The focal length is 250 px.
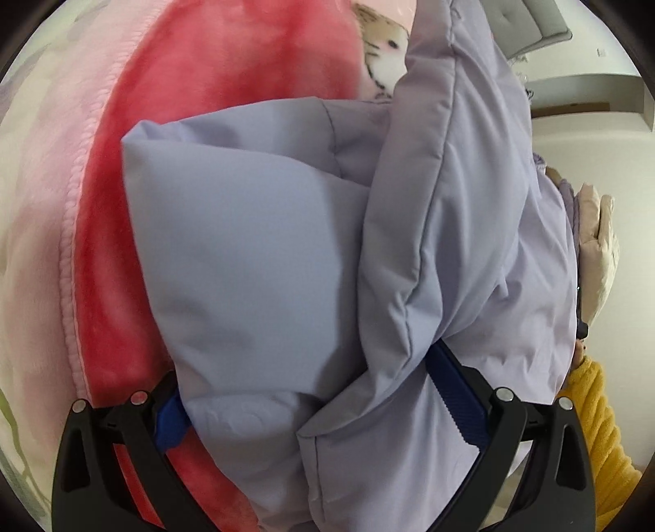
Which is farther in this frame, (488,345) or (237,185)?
(488,345)

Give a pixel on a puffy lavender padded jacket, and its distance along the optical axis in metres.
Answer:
(254, 245), 0.068 metres

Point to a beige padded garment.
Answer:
[597,245]

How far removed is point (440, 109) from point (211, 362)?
0.352 ft

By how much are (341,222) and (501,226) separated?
6.3 centimetres

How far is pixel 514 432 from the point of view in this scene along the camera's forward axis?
0.045 meters

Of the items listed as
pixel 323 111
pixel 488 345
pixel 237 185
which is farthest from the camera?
pixel 488 345

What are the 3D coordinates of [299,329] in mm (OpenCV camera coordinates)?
(-7, 17, 78)

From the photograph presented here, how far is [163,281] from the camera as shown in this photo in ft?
0.204

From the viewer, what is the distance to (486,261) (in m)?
0.081

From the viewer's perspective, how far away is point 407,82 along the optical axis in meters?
0.068

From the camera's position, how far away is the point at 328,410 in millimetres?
84

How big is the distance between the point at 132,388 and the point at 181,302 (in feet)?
0.169

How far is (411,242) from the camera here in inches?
2.76

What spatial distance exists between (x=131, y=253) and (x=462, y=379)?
12.5 centimetres

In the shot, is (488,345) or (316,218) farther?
(488,345)

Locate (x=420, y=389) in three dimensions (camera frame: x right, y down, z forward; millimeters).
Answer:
(43, 50, 98)

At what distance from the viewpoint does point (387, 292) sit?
74 mm

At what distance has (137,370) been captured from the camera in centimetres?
7.3
